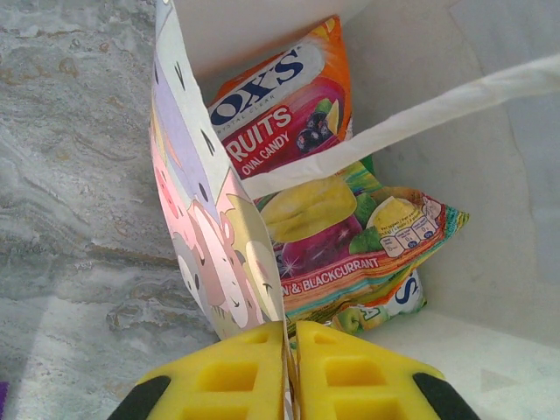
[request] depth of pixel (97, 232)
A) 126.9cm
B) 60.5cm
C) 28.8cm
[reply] C)
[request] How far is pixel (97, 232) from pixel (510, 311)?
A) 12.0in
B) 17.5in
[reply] A)
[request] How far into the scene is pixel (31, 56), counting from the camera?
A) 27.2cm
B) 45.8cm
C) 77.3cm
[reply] A)
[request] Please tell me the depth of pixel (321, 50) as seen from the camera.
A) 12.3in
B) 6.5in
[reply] B)
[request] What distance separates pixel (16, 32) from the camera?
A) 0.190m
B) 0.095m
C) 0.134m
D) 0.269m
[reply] D)
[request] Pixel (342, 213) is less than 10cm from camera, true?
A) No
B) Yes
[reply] A)
